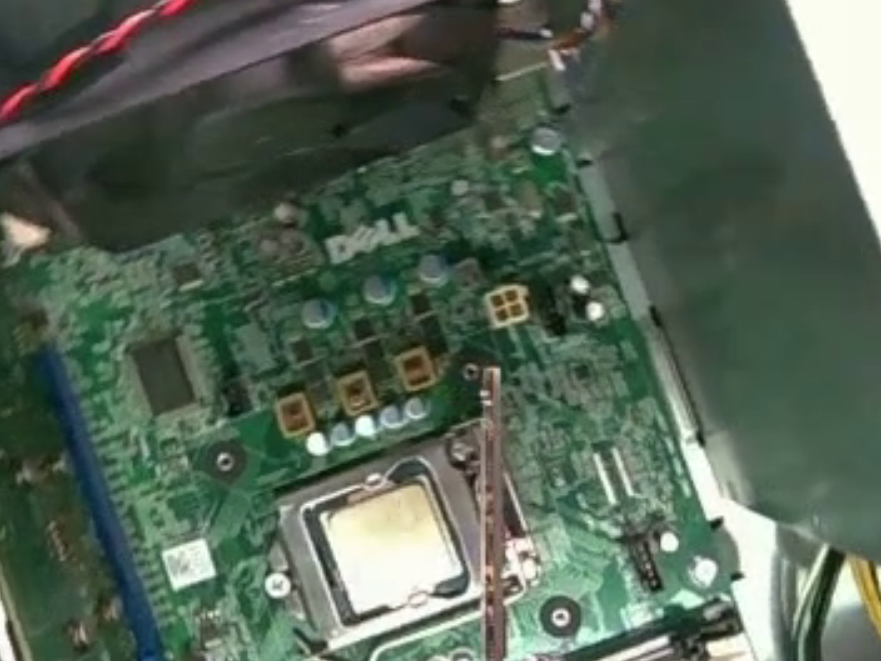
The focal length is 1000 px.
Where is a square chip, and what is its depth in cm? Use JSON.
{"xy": [158, 359], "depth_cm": 28.6}
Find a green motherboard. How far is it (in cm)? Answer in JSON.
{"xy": [271, 369], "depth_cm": 28.8}
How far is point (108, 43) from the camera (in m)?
0.140
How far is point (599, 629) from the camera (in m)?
0.287
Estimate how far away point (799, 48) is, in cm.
15.2
